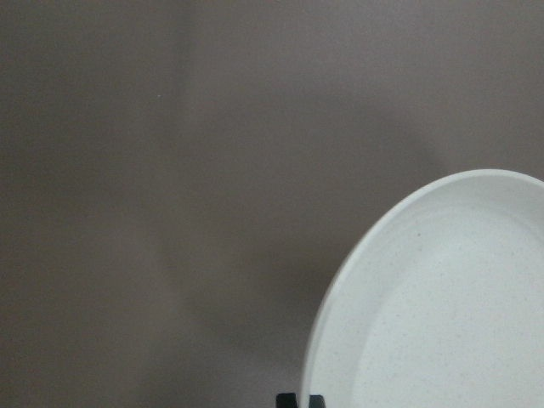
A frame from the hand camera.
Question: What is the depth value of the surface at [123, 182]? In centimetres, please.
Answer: 25.6 centimetres.

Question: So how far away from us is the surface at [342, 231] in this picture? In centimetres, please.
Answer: 28.8 centimetres.

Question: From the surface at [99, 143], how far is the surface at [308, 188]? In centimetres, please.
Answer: 14.1 centimetres.

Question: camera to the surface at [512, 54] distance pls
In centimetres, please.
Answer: 30.4 centimetres.

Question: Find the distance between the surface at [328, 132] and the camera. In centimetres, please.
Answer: 28.0 centimetres.

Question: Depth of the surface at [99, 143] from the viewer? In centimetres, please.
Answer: 25.2 centimetres.

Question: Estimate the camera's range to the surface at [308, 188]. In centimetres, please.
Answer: 28.1 centimetres.

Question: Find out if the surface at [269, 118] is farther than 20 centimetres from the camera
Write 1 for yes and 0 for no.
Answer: 1

